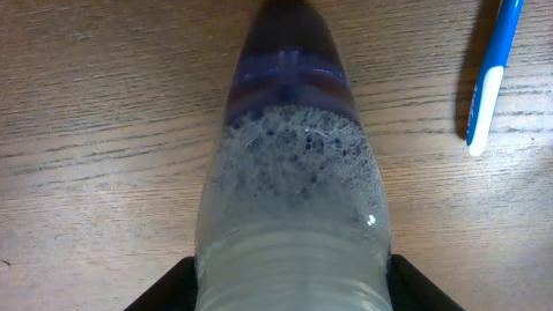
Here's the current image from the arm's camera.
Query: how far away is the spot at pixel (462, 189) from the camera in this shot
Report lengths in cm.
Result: 20.7 centimeters
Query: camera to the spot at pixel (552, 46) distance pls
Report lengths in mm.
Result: 159 millimeters
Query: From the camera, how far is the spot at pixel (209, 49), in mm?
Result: 166 millimeters
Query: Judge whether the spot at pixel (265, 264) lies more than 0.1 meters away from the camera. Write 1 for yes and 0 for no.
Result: 0
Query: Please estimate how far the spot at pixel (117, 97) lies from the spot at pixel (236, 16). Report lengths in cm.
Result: 7.1 centimeters
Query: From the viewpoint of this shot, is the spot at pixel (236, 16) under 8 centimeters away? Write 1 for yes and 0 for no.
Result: 0
